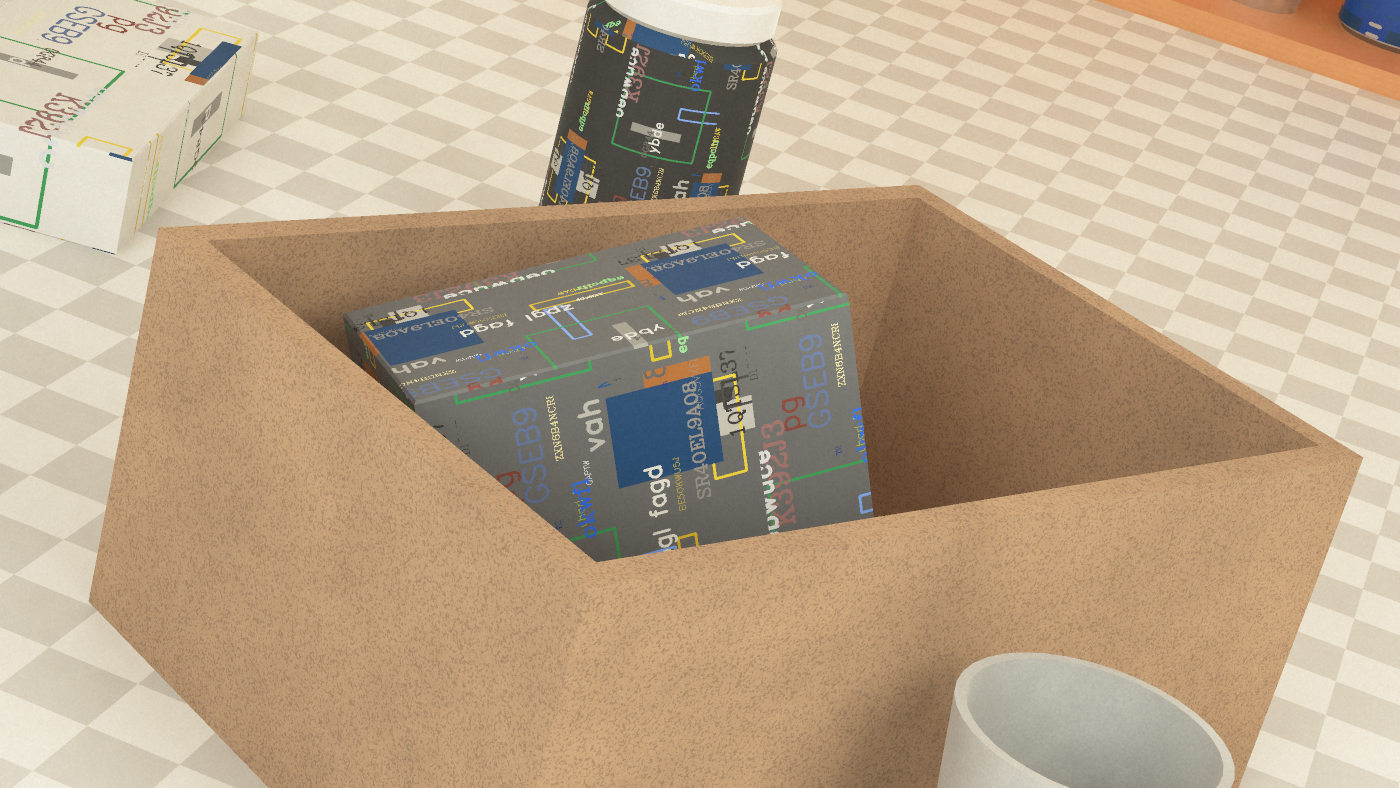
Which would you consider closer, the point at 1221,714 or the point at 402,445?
the point at 402,445

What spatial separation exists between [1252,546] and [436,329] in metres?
0.249

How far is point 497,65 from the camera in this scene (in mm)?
1393

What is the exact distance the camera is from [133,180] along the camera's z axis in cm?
107.5

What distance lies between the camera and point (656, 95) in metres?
1.052

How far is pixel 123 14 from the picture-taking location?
120.7 cm

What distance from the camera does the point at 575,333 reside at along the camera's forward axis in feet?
2.584

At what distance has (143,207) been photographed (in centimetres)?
110.4

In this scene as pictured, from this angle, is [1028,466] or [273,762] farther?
[1028,466]

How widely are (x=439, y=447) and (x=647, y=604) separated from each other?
0.071 meters

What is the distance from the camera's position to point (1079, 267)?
4.388 feet

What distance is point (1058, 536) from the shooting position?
790 millimetres

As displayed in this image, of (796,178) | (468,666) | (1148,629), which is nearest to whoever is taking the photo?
(468,666)

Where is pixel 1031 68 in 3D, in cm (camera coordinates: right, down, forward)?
(18.4, -18.1, 162.0)

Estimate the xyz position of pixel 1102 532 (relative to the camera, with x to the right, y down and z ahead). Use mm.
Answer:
(111, 38, 803)

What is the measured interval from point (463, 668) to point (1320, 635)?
0.429 meters

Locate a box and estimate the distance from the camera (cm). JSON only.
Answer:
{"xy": [642, 388], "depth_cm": 77.8}

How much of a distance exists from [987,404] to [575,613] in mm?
322
